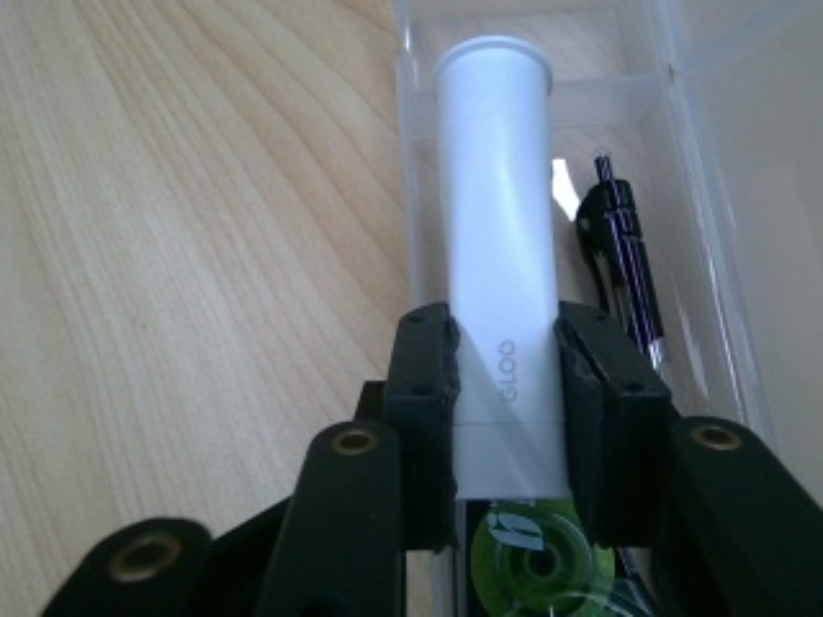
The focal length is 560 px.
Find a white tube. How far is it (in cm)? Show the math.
Position in the image: (492, 75)
Endpoints: (449, 270), (555, 265)
Apparent size = √((555 − 449)² + (270 − 265)²) = 106 px
True size ≈ 2.0 cm
Distance from the camera = focal length × true size ÷ apparent size = 560 × 2.0 ÷ 106 = 10.6 cm
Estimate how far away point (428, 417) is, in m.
0.074
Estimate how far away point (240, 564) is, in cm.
6.1
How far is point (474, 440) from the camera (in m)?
0.091
